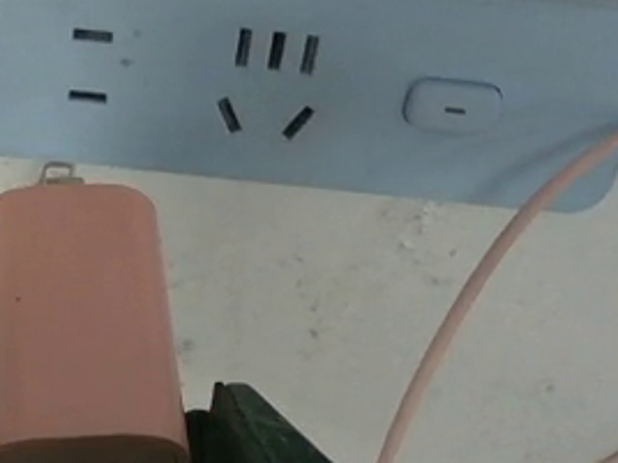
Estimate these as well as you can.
1. Depth of pixel (448, 19) from the viewer in inches? Number only.
7.7
2. Pixel (434, 445) or pixel (575, 169), farther from camera?
pixel (434, 445)
3. Which is at less depth: pixel (201, 358) or pixel (44, 143)?
pixel (44, 143)
